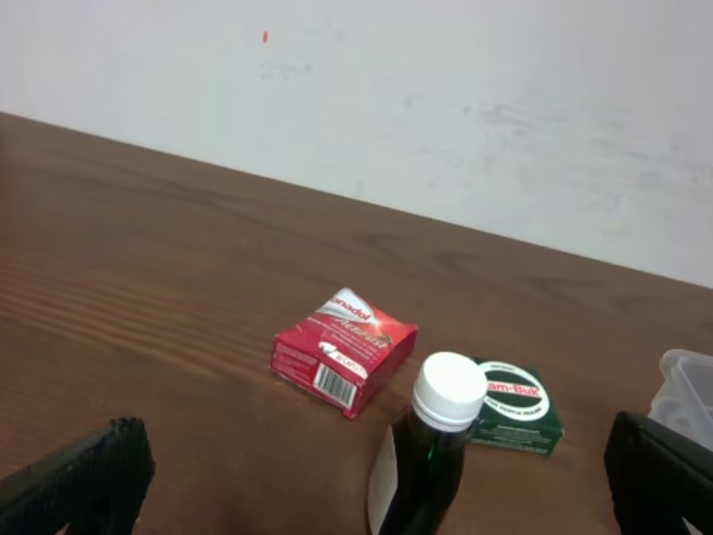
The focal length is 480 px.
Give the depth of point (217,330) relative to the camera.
The depth is 36.7 centimetres.
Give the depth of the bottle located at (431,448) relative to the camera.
The depth is 20.8 centimetres.
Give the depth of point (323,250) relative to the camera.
The depth is 50.0 centimetres.
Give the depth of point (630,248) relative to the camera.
The depth is 59.6 centimetres.
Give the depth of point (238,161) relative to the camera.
The depth is 62.5 centimetres.
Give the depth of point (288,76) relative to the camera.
The depth is 56.2 centimetres.
